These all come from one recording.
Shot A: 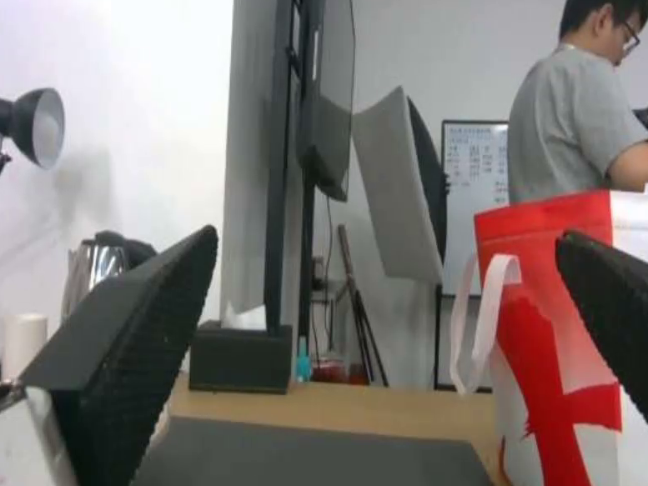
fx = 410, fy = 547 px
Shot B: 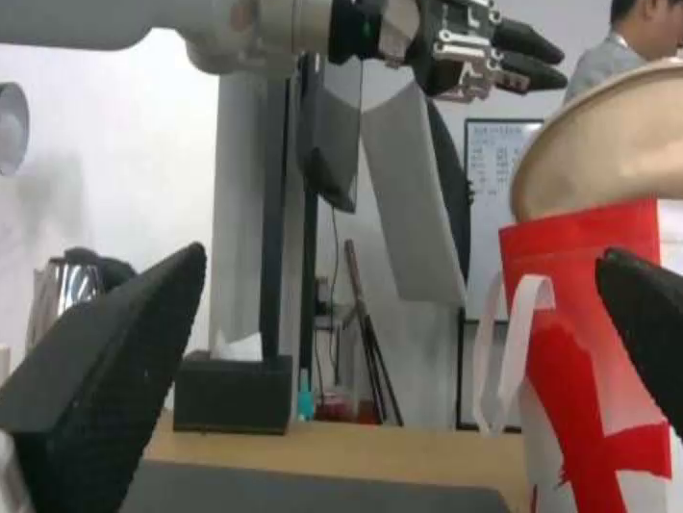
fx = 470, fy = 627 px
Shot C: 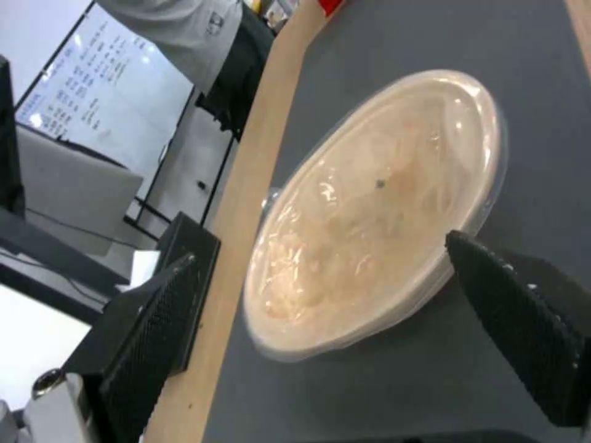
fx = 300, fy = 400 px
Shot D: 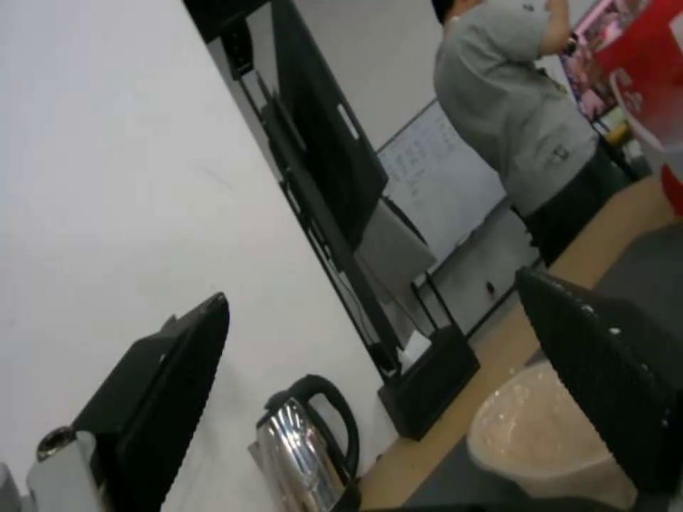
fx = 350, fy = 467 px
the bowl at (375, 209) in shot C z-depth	23.9 cm.
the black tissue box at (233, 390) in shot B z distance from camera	83.9 cm.
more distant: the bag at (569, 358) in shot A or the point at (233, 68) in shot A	The point at (233, 68) in shot A.
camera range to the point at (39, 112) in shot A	78.8 cm.
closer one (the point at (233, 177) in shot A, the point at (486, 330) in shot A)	The point at (486, 330) in shot A.
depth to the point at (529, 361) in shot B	43.0 cm.
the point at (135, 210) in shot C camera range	232.3 cm.
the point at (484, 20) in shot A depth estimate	299.3 cm.
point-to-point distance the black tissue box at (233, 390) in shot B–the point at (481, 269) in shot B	206.7 cm.
